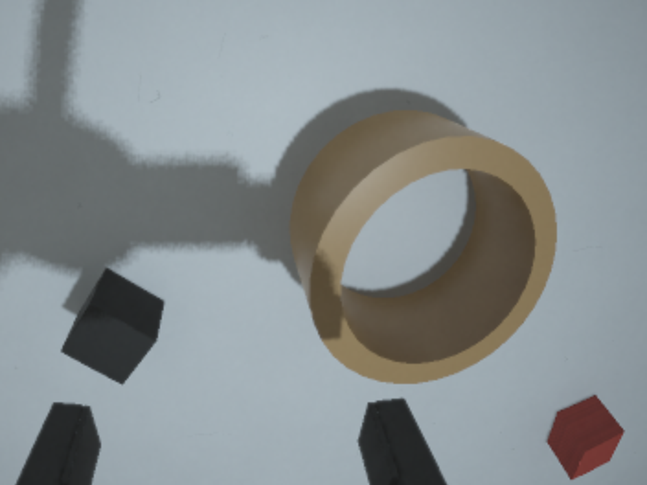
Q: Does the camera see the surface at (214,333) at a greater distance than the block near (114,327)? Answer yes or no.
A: yes
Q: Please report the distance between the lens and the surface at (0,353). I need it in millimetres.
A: 188
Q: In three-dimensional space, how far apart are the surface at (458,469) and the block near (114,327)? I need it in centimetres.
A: 26
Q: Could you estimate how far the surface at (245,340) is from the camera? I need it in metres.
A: 0.21
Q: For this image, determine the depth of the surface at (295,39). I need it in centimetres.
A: 16
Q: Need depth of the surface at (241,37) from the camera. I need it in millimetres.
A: 154
